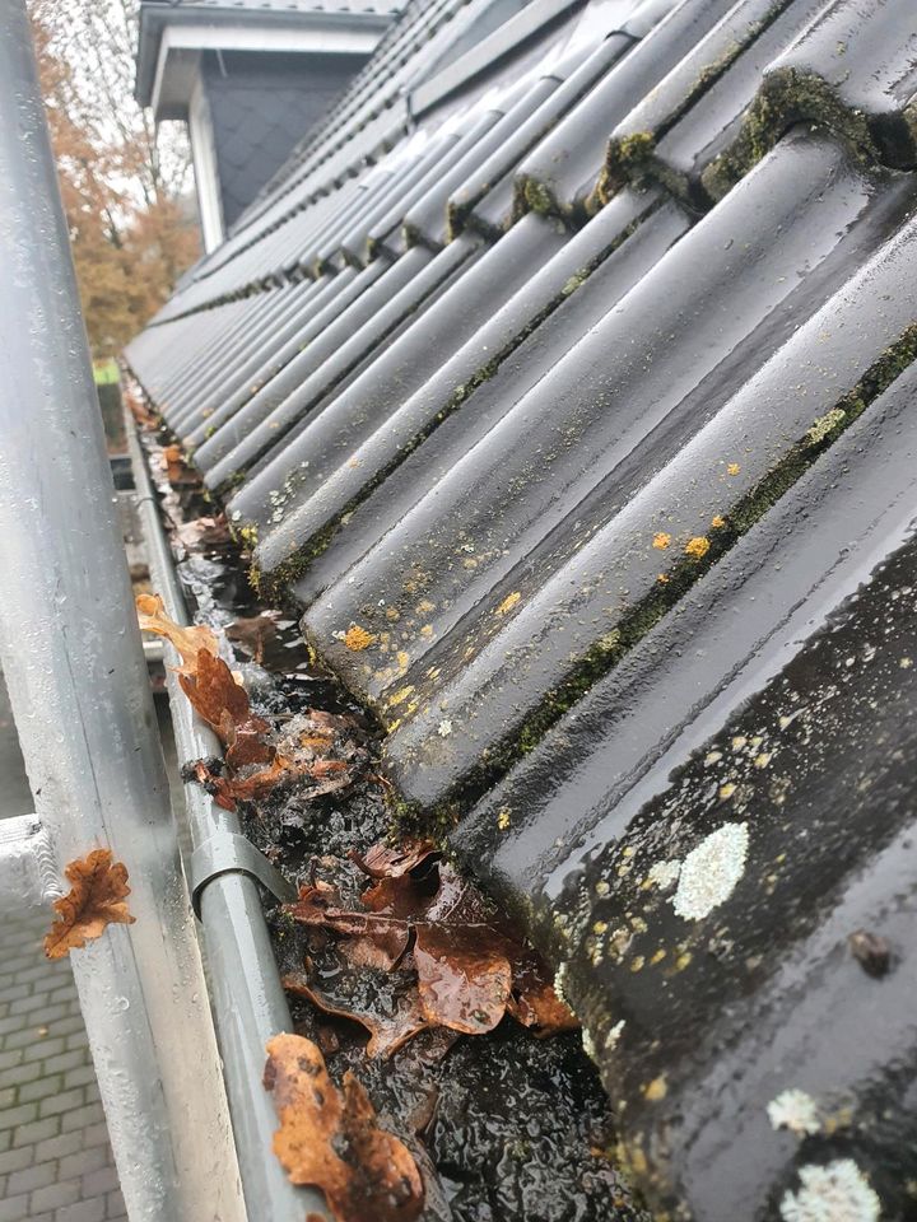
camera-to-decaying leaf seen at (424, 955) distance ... 49.7 cm
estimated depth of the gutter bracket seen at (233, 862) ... 51.7 cm
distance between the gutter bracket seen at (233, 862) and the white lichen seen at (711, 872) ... 21.2 cm
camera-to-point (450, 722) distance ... 49.8 cm
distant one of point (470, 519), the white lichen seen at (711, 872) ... point (470, 519)
